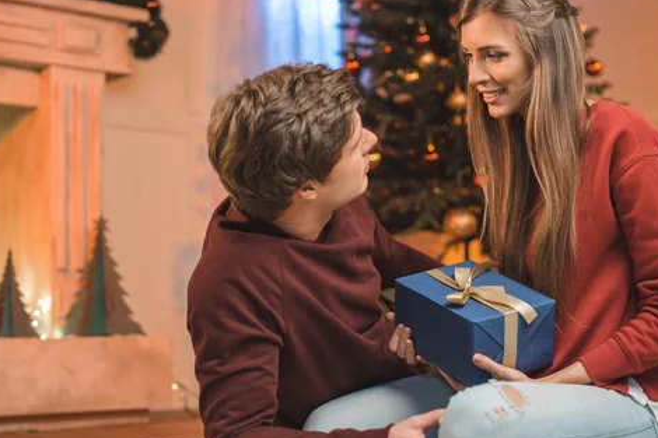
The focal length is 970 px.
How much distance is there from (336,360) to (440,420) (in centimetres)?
33

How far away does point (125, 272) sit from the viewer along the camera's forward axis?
443cm

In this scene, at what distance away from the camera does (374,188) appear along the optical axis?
414 cm

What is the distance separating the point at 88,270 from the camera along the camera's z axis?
3771 mm

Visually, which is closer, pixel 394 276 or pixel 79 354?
pixel 394 276

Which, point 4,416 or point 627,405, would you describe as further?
point 4,416

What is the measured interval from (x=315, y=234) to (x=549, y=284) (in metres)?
0.39

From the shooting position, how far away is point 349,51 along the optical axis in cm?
436

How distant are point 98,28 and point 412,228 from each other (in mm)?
1563

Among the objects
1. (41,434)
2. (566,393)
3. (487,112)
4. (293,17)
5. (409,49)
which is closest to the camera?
(566,393)

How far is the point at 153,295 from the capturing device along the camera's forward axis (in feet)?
14.8

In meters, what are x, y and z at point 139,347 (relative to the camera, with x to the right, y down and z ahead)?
(-0.71, 0.48, 3.61)

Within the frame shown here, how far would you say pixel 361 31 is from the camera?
4.34 meters

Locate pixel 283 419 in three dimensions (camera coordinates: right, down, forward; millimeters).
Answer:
(-80, 350, 1691)

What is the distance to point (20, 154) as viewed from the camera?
13.6 ft

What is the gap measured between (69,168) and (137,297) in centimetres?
76

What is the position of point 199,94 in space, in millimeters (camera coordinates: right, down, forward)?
(-630, -606, 4702)

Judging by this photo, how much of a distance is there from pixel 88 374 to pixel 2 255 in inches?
39.5

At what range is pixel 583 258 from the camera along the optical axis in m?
1.53

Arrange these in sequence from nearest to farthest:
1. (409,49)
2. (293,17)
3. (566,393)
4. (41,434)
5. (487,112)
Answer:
1. (566,393)
2. (487,112)
3. (41,434)
4. (409,49)
5. (293,17)

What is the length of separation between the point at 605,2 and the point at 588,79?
59cm

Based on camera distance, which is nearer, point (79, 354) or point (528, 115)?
point (528, 115)

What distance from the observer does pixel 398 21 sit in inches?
165
